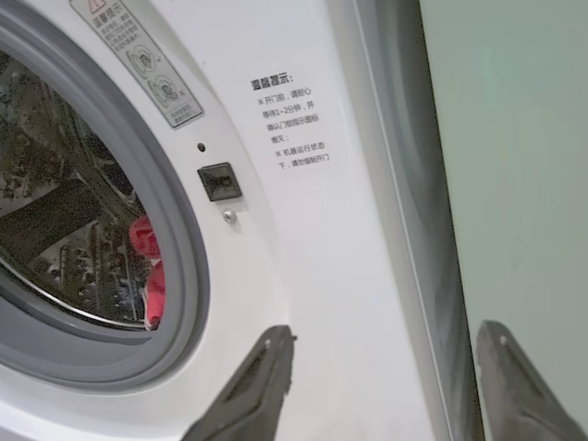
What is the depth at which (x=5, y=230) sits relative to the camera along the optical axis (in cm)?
57.2

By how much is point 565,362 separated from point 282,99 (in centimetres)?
23.8

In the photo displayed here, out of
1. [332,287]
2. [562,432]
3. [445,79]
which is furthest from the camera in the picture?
[332,287]

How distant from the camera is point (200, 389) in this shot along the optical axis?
405 mm

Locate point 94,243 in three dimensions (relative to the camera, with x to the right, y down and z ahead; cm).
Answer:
(-26.4, 3.3, 66.4)

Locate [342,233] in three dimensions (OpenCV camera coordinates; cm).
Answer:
(2.8, 0.8, 26.3)

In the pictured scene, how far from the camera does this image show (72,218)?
666mm

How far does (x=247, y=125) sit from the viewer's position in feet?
0.823

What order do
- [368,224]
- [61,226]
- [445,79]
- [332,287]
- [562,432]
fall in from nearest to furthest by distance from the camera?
1. [562,432]
2. [445,79]
3. [368,224]
4. [332,287]
5. [61,226]

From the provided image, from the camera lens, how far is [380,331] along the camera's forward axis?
288mm

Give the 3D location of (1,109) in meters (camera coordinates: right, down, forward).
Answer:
(-0.351, -0.133, 0.626)

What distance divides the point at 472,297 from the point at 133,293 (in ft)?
1.520

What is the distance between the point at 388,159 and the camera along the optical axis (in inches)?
9.76

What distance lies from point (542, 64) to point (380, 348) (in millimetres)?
195

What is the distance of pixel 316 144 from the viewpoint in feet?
0.798

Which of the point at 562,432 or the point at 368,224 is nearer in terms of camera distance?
the point at 562,432

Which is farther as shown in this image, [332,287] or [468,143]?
[332,287]

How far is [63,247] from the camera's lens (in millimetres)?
621

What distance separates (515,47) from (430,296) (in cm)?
15.8

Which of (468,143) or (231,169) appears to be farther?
(231,169)

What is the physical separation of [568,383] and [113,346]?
413mm

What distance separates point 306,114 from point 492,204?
0.109 metres

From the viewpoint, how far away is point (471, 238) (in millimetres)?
246
